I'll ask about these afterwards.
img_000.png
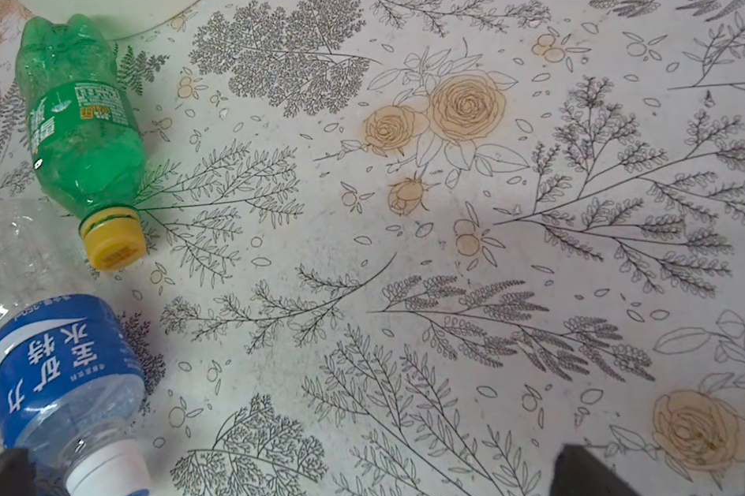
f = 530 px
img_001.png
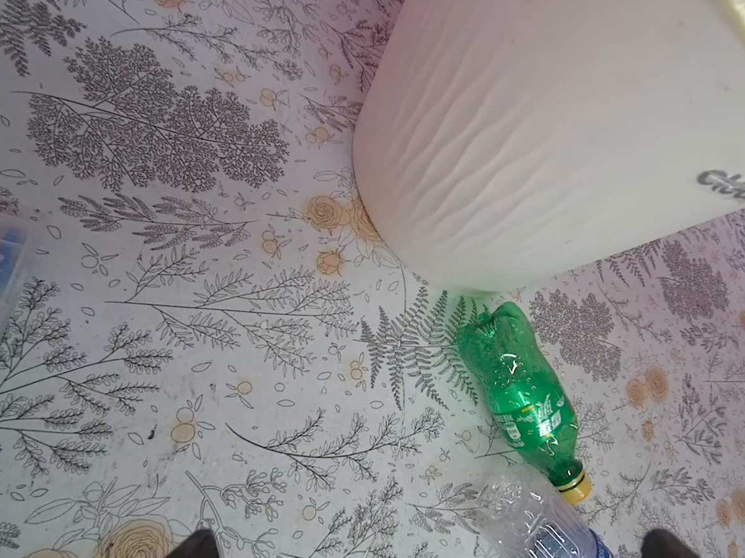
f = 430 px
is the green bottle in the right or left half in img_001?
right

